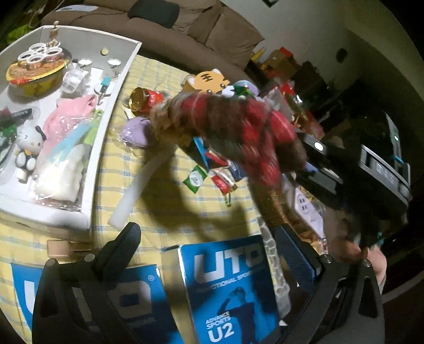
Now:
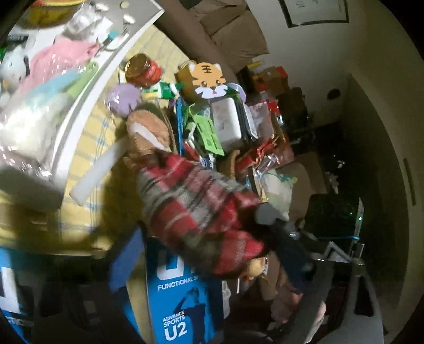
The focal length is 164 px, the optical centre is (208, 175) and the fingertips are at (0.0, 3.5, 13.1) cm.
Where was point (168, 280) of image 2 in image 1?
[207, 283]
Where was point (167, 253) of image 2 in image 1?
[203, 257]
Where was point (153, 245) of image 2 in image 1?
[188, 252]
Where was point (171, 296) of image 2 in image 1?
[212, 298]
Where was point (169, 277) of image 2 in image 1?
[209, 280]
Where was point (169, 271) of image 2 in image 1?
[208, 274]
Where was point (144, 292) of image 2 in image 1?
[185, 298]
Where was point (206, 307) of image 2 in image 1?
[255, 306]
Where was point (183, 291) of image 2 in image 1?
[226, 292]
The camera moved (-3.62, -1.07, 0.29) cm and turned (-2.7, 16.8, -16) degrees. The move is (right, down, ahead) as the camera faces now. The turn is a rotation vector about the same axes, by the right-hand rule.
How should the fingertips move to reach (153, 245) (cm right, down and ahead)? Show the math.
Same point in image 1: (188, 252)
Lens distortion: significant, but it mostly cancels in the depth
With the camera's turn undone = (188, 252) rotated by (2.7, -16.8, 16) degrees = (115, 234)
Shift in x = 115 - 153 = -38 px
Pixels from centre = 115 - 208 = -93 px
Depth = (focal length × move right - pixels from centre × move ahead) / shift = (164 × (-3.62) - (-93) × 0.29) / (-38) = (-593.68 - (-26.97)) / (-38) = -566.71 / (-38) = 14.9 cm
Right of the camera ≈ -5.6 cm
Down from the camera ≈ 7.2 cm
From the fingertips = (right, down, depth) - fingertips = (-5.6, 7.2, 14.9) - (0.0, 3.5, 13.1) = (-5.6, 3.7, 1.8) cm
Between the fingers? no
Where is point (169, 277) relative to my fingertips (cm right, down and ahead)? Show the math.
Same point in image 1: (209, 280)
Lens distortion: significant, but it mostly cancels in the depth
With the camera's turn undone = (209, 280) rotated by (2.7, -16.8, 16) degrees = (131, 265)
Shift in x = 131 - 169 = -38 px
Pixels from centre = 131 - 208 = -77 px
Depth = (focal length × move right - pixels from centre × move ahead) / shift = (164 × (-3.62) - (-77) × 0.29) / (-38) = (-593.68 - (-22.33)) / (-38) = -571.35 / (-38) = 15.0 cm
Right of the camera ≈ -4.2 cm
Down from the camera ≈ 11.1 cm
From the fingertips = (right, down, depth) - fingertips = (-4.2, 11.1, 15.0) - (0.0, 3.5, 13.1) = (-4.2, 7.6, 1.9) cm
Between the fingers? no
